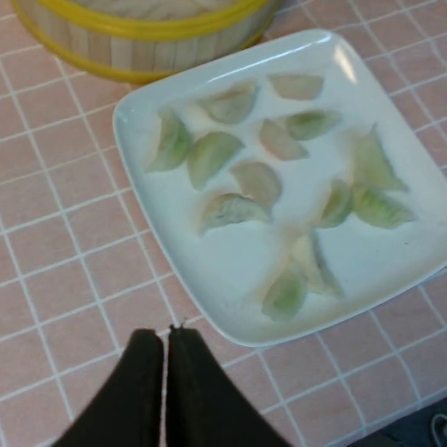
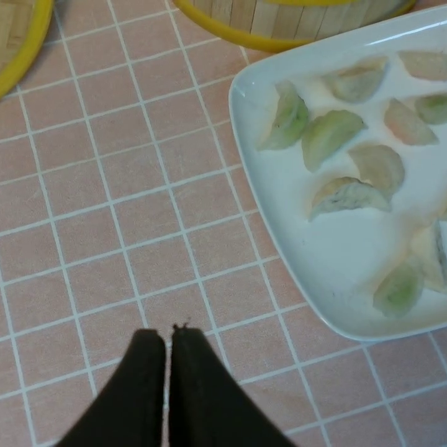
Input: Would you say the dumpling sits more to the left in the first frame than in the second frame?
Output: yes
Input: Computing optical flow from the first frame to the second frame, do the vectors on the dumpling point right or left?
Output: right
